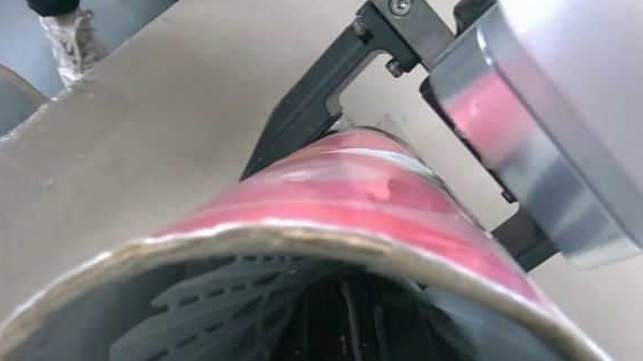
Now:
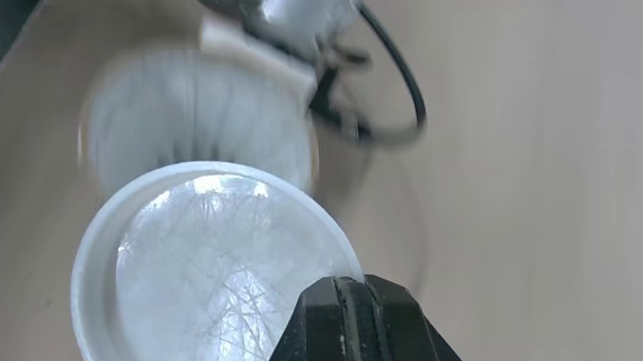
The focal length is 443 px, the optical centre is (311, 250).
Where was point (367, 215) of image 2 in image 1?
out of view
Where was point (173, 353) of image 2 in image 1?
out of view
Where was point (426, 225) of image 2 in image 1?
out of view
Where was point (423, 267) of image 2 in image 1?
out of view
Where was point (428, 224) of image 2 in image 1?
out of view
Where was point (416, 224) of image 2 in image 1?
out of view
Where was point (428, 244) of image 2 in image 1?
out of view
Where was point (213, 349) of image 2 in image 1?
out of view
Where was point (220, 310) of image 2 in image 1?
out of view
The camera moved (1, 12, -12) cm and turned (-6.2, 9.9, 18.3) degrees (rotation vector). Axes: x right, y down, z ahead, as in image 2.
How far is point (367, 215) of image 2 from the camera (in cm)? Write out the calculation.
Same point in image 1: out of view, so can't triangulate
Depth by eye ≈ 29.4 cm
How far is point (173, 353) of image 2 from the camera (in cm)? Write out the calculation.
Same point in image 1: out of view, so can't triangulate
Depth by eye ≈ 10.8 cm
